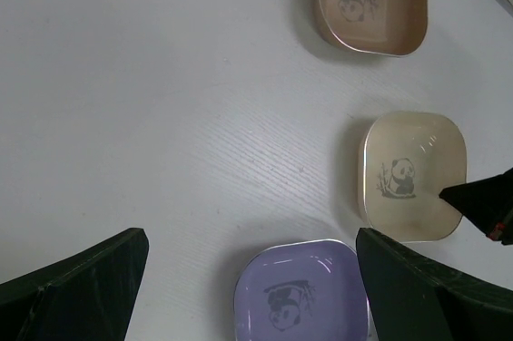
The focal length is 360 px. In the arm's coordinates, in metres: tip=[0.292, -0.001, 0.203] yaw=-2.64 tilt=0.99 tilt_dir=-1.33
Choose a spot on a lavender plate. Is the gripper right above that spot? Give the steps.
Lavender plate: pixel (300, 305)
Where the gripper would land: (181, 223)
Error right in the picture ≈ 0.124 m
Error up in the picture ≈ -0.088 m
Picture right, in the arm's axes = (cos(yaw), sin(yaw)) = (cos(-2.64), sin(-2.64)) = (-0.877, -0.481)
Picture up, in the arm's axes = (-sin(yaw), cos(yaw)) = (0.481, -0.877)
Move = error right * picture right + error up * picture up = 0.124 * (-0.877, -0.481) + (-0.088) * (0.481, -0.877) = (-0.151, 0.018) m
Target = tip + move = (0.292, -0.001) + (-0.151, 0.018) = (0.141, 0.017) m
Distance to move = sqrt((-0.151)^2 + 0.018^2) = 0.152 m
Lined up (within 0.02 m)? 0.152 >= 0.02, so no
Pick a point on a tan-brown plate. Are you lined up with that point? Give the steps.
Tan-brown plate: pixel (367, 12)
Where the gripper would land: (181, 223)
Error right in the picture ≈ 0.207 m
Error up in the picture ≈ 0.240 m
Picture right, in the arm's axes = (cos(yaw), sin(yaw)) = (cos(-2.64), sin(-2.64)) = (-0.877, -0.481)
Picture up, in the arm's axes = (-sin(yaw), cos(yaw)) = (0.481, -0.877)
Move = error right * picture right + error up * picture up = 0.207 * (-0.877, -0.481) + 0.240 * (0.481, -0.877) = (-0.066, -0.310) m
Target = tip + move = (0.292, -0.001) + (-0.066, -0.310) = (0.226, -0.311) m
Distance to move = sqrt((-0.066)^2 + (-0.310)^2) = 0.317 m
Lined up (within 0.02 m)? 0.317 >= 0.02, so no
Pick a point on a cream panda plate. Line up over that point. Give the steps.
Cream panda plate: pixel (413, 154)
Where the gripper would land: (181, 223)
Error right in the picture ≈ 0.278 m
Error up in the picture ≈ 0.080 m
Picture right, in the arm's axes = (cos(yaw), sin(yaw)) = (cos(-2.64), sin(-2.64)) = (-0.877, -0.481)
Picture up, in the arm's axes = (-sin(yaw), cos(yaw)) = (0.481, -0.877)
Move = error right * picture right + error up * picture up = 0.278 * (-0.877, -0.481) + 0.080 * (0.481, -0.877) = (-0.205, -0.204) m
Target = tip + move = (0.292, -0.001) + (-0.205, -0.204) = (0.087, -0.205) m
Distance to move = sqrt((-0.205)^2 + (-0.204)^2) = 0.289 m
Lined up to begin with (within 0.02 m)? 0.289 >= 0.02, so no
